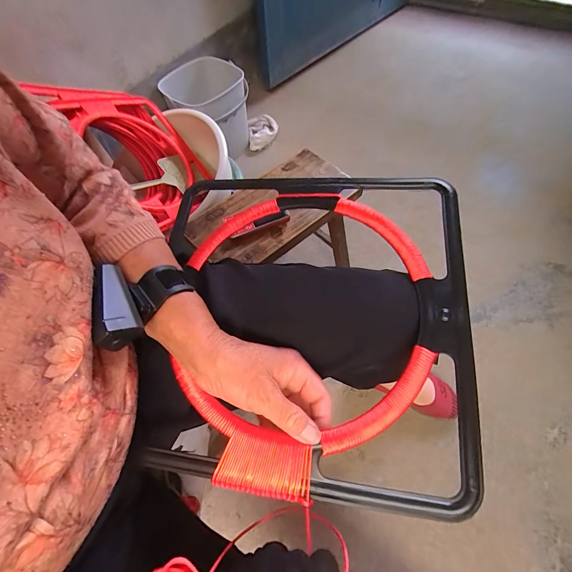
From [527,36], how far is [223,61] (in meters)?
1.405

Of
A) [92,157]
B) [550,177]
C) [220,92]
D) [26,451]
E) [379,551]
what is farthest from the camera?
[220,92]

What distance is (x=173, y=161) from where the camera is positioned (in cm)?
86.5

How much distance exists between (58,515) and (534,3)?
2.140m

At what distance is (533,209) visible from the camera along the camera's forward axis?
98.3cm

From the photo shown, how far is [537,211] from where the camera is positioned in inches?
38.55

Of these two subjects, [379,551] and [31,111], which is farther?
[379,551]

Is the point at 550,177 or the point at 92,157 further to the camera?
the point at 550,177

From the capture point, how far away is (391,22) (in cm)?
202.5

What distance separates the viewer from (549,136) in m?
1.092

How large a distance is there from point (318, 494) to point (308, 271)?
20.6 centimetres

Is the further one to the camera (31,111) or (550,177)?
(550,177)

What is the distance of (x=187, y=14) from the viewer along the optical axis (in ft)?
3.708

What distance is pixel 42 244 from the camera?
213 mm

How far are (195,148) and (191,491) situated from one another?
0.893 m

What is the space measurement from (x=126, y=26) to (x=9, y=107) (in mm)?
1030

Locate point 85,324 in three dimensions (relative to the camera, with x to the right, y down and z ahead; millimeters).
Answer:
(-150, 29, 228)

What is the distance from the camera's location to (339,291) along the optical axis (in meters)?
0.317

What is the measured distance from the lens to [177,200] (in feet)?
2.763

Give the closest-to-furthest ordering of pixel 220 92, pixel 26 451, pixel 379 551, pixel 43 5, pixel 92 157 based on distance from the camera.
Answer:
1. pixel 26 451
2. pixel 92 157
3. pixel 379 551
4. pixel 43 5
5. pixel 220 92

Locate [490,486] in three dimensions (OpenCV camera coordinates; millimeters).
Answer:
(427, 418, 637)

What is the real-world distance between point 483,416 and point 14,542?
0.839 metres

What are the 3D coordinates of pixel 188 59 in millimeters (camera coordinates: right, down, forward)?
(-372, -864, 1164)
